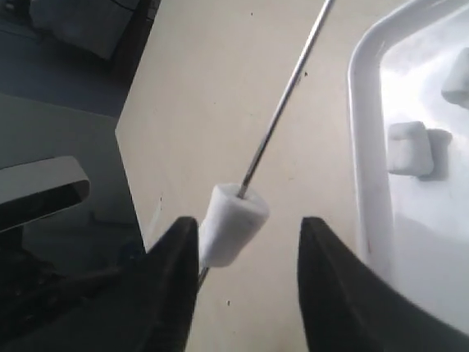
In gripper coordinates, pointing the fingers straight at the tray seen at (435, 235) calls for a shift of 87mm to the right and 37mm down.
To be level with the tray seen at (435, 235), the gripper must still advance 59mm.
